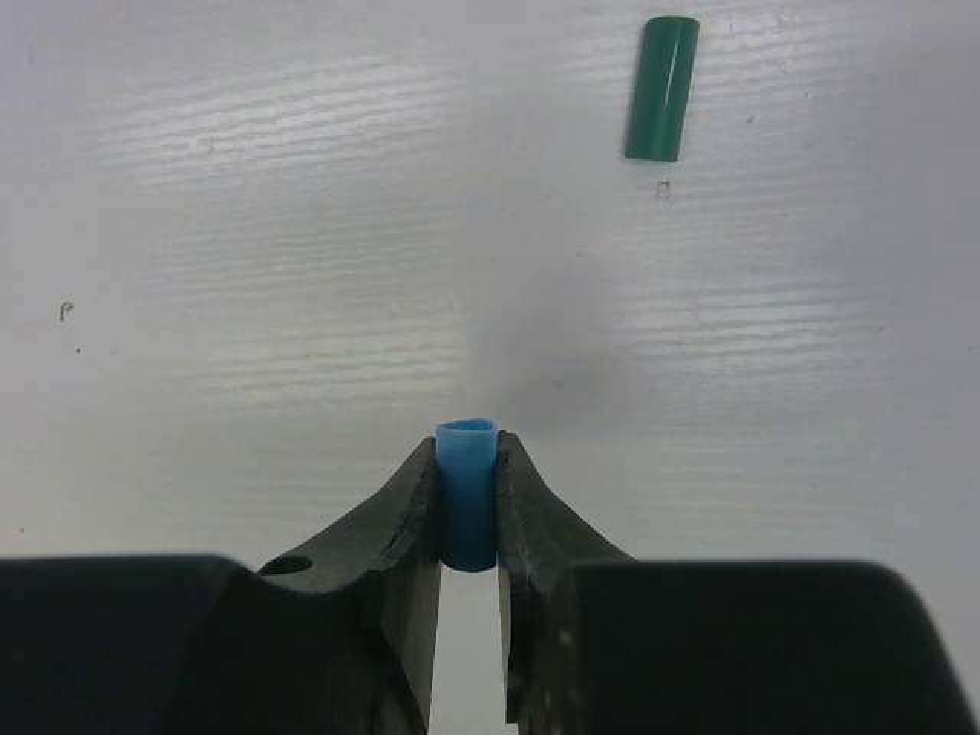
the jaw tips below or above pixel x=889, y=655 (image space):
above
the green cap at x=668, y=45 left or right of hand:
right
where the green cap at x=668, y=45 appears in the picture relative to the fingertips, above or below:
above
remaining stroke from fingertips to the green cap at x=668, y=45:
6.2 centimetres
